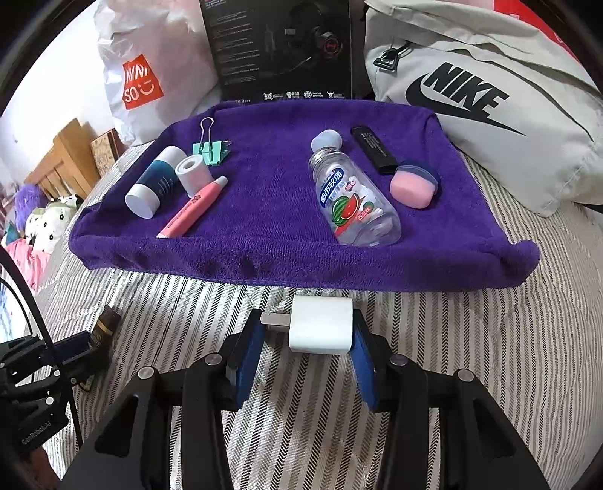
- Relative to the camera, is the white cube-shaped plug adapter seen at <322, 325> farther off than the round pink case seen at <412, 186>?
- No
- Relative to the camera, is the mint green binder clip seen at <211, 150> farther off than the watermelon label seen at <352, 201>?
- Yes
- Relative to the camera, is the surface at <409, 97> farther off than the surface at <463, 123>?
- Yes
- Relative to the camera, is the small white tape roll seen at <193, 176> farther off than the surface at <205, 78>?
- No
